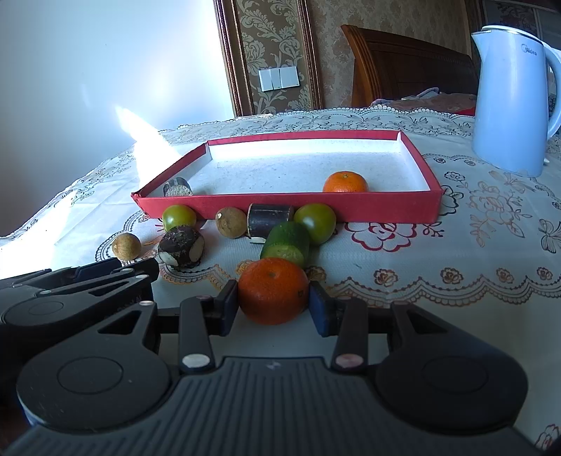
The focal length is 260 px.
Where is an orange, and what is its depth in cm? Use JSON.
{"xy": [271, 285], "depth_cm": 12.7}
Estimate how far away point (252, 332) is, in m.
0.149
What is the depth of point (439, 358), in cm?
5.0
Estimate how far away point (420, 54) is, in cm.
120.0
